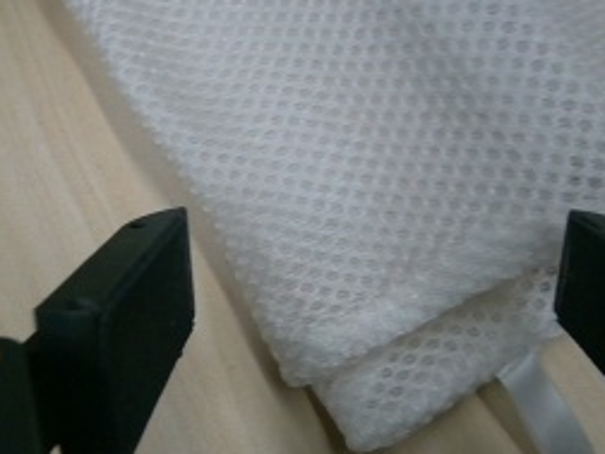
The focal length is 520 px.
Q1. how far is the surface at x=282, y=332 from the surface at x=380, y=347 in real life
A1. Roughly 0.022 m.

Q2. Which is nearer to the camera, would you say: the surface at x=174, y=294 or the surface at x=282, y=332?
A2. The surface at x=174, y=294.

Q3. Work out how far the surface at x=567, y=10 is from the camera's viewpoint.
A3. Roughly 0.128 m.

